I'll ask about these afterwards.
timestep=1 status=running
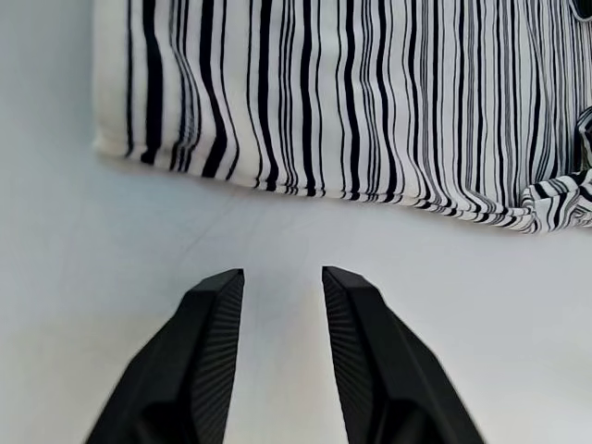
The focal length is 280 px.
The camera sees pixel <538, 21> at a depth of 7.4 inches.
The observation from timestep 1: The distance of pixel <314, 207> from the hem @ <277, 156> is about 1.2 inches.
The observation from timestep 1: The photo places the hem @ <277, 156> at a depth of 4.6 inches.
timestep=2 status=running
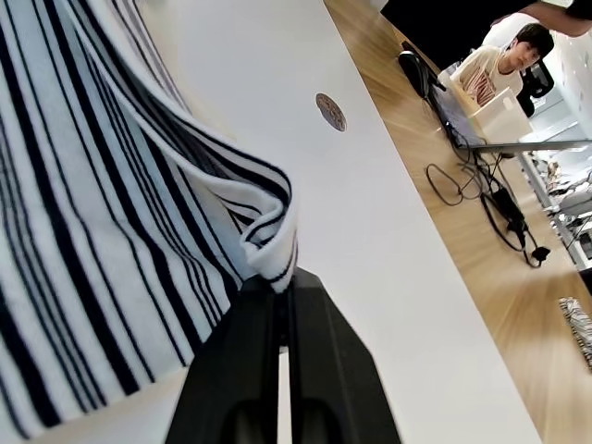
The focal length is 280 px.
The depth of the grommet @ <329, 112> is 12.3 inches.
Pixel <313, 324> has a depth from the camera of 2.6 inches.
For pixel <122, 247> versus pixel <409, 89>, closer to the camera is pixel <122, 247>.
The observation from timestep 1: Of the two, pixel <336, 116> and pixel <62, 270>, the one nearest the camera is pixel <62, 270>.
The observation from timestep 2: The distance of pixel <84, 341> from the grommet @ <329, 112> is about 11.9 inches.
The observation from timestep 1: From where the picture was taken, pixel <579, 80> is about 8.0 inches away.
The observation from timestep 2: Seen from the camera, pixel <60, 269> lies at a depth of 4.0 inches.
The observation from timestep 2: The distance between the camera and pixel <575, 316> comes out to 22.6 inches.
